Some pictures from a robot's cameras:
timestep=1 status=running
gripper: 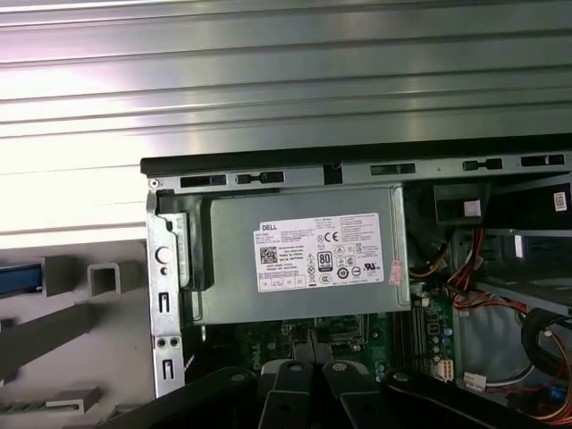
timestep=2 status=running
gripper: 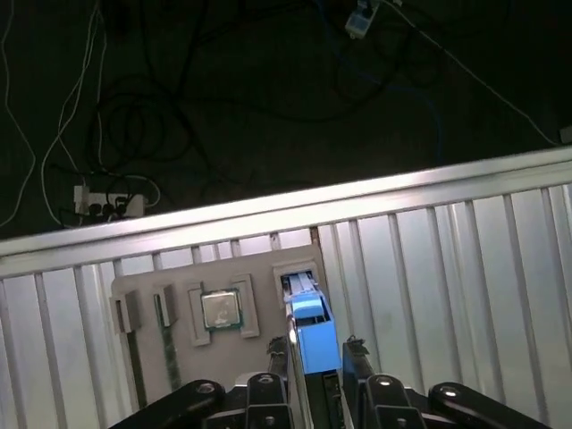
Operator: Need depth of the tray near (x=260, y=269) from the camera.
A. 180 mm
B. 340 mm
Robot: B
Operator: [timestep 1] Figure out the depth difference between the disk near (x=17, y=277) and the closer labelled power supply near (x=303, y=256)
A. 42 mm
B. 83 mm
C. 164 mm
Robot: B
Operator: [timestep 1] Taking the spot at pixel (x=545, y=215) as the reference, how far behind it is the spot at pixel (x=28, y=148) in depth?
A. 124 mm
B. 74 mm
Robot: A
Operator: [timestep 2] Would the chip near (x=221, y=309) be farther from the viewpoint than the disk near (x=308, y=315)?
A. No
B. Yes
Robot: B
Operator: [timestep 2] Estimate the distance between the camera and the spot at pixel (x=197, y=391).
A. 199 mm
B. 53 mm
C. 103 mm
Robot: C
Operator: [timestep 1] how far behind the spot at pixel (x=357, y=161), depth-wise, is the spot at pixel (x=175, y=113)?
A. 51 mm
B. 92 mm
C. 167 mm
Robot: C
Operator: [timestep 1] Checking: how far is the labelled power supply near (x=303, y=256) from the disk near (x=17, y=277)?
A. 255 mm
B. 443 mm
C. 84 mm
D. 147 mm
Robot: A
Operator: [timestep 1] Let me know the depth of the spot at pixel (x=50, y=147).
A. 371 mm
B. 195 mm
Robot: A
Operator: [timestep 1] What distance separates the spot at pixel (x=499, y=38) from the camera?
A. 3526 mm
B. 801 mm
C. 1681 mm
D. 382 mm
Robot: D
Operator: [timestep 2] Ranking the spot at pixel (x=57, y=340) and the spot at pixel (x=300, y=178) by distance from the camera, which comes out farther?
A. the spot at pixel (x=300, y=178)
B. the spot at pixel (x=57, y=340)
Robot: A
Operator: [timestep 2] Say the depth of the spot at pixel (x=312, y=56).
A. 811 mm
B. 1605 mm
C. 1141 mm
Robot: C
